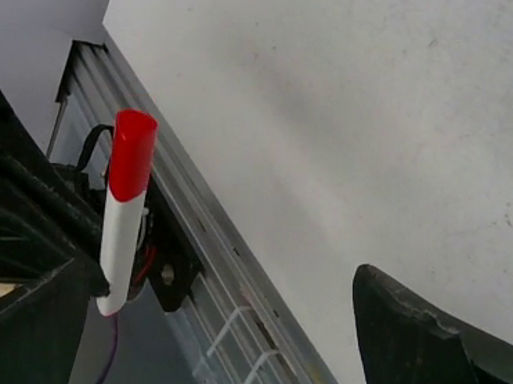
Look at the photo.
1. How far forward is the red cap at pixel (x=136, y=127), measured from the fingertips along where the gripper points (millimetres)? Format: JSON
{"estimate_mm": 35}
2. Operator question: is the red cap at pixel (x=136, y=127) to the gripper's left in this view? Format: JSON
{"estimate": true}
